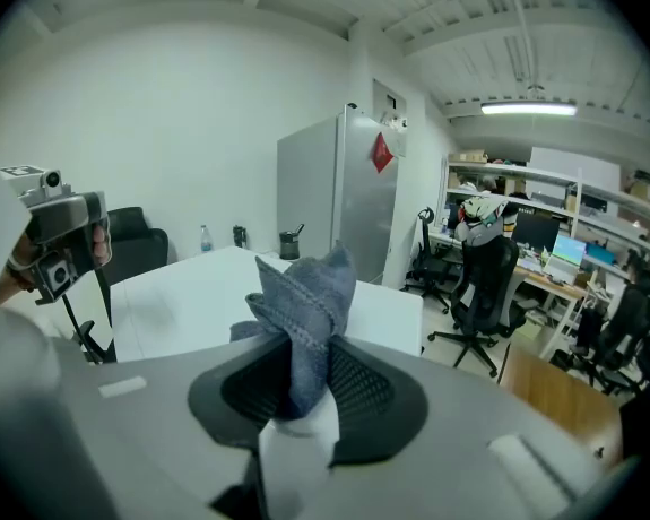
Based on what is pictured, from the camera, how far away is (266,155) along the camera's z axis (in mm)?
968

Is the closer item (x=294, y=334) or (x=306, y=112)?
(x=294, y=334)

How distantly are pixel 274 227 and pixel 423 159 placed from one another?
1.71 metres

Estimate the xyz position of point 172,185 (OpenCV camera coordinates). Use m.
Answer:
(-0.885, -0.425, 0.726)

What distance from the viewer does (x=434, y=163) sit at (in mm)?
2069

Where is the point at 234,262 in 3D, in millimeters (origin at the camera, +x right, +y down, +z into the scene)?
(-189, 7, 331)

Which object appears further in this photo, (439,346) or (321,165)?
(439,346)

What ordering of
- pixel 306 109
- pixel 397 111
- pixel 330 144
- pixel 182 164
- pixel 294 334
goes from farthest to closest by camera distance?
pixel 397 111 > pixel 306 109 > pixel 182 164 > pixel 330 144 > pixel 294 334

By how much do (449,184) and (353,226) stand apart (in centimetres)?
260.3

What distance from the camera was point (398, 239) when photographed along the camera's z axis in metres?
1.68

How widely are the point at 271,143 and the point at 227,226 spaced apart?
630mm

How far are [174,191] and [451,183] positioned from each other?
10.977ft

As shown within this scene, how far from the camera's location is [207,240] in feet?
3.08

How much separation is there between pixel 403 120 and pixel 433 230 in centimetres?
167.8

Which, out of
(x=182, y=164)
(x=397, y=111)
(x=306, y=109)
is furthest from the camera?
(x=397, y=111)

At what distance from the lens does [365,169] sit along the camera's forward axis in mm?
690

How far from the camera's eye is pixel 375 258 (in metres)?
1.00

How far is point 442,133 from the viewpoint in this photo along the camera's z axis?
6.699ft

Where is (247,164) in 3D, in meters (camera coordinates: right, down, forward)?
(-0.490, -0.605, 0.925)

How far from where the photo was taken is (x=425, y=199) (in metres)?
2.15

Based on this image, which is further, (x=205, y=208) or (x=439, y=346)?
(x=439, y=346)

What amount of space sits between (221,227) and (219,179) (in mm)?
308

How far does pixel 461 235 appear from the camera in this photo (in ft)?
3.05
